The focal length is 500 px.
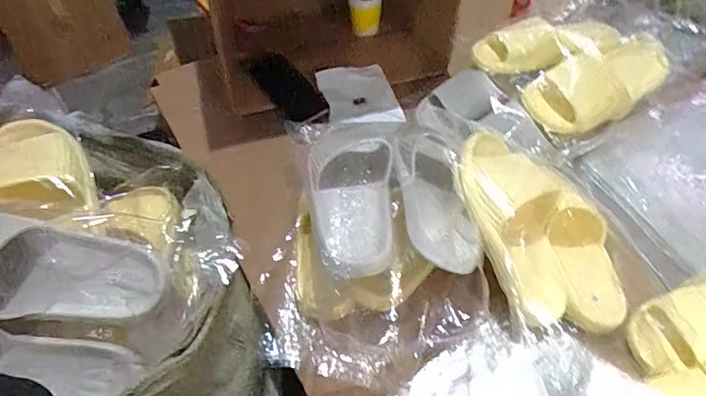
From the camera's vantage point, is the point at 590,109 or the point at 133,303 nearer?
the point at 133,303

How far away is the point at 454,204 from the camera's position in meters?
0.587

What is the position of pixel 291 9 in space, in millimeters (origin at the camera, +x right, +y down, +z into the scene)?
(-113, -346, 915)

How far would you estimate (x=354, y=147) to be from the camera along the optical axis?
65.5 centimetres

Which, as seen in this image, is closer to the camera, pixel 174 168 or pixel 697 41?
pixel 174 168

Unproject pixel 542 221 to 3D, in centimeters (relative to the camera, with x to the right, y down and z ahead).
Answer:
(23.0, 2.8, 60.6)

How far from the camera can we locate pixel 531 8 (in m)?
0.952

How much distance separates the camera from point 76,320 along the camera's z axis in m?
0.522

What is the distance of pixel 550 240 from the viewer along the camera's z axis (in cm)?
63.4

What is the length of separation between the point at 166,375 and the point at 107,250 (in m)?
0.159

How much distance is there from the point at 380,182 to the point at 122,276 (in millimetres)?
323

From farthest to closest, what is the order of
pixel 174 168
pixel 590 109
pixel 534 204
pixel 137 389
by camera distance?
pixel 590 109 > pixel 174 168 > pixel 534 204 > pixel 137 389

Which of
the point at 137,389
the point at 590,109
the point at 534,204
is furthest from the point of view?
the point at 590,109

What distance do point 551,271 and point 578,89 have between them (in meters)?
0.297

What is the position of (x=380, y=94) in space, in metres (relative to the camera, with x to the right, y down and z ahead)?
(0.050, -0.189, 0.910)

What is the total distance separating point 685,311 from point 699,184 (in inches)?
9.73

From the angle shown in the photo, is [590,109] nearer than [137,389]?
No

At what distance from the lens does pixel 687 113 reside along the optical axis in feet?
2.751

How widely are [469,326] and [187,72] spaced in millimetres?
733

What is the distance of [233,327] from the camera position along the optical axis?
1.912 feet

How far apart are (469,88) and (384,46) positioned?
20.9cm

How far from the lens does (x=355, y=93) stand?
2.941 feet

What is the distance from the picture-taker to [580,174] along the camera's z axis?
0.756 metres
